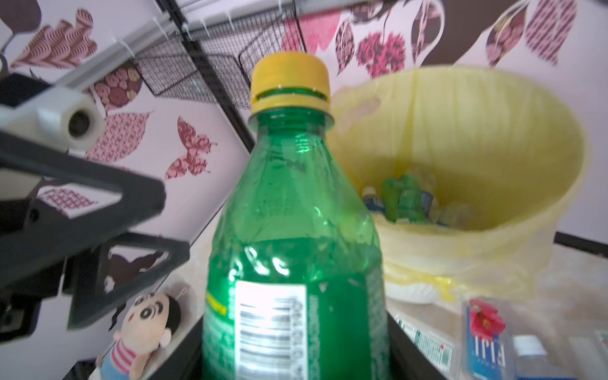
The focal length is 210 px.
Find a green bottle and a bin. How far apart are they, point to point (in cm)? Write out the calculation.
Green bottle: at (401, 197), depth: about 35.8 cm
Bin: at (493, 132), depth: about 29.7 cm
Difference across the image: about 13.2 cm
Depth difference = 35.8 - 29.7 = 6.1 cm
Straight-line distance = sqrt(difference across the image^2 + depth difference^2) = sqrt(13.2^2 + 6.1^2) = 14.5 cm
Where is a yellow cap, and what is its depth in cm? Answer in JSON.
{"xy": [291, 77], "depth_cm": 7.8}
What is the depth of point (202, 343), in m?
0.065
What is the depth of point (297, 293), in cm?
5.4
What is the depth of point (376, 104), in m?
0.363
